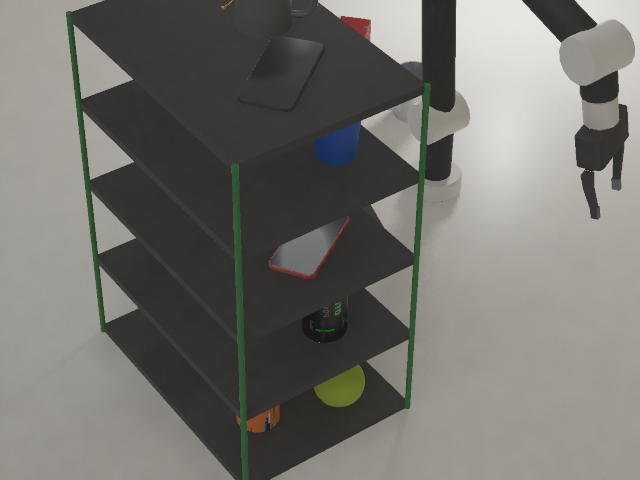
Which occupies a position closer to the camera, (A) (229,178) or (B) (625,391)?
(A) (229,178)

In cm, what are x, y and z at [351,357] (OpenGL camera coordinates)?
(4.6, -17.0, -234.3)

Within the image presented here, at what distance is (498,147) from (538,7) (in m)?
0.626

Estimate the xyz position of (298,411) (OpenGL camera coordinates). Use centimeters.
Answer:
(-3.3, -26.1, -246.2)

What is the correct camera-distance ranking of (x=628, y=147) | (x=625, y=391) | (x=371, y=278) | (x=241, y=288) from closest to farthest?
(x=241, y=288), (x=371, y=278), (x=625, y=391), (x=628, y=147)

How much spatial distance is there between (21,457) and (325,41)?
0.778 meters

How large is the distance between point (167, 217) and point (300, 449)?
39.8cm

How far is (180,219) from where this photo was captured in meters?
2.348

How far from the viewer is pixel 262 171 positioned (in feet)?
7.205

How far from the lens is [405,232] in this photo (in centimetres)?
280.7

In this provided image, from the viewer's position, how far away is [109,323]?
2607 mm

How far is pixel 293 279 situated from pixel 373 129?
83.9cm

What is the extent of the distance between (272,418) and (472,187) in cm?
69.8

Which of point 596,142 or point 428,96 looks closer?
point 428,96

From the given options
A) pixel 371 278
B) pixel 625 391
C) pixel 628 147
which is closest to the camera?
pixel 371 278

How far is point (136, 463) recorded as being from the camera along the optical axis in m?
2.398

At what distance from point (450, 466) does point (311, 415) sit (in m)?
0.225

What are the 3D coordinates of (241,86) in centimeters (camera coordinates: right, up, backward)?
(-10.2, 19.9, -209.3)

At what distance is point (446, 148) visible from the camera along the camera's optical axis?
2.819 m

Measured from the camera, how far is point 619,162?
2.516 m

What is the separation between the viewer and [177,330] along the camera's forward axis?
2383mm

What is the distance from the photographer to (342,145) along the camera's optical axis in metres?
2.182
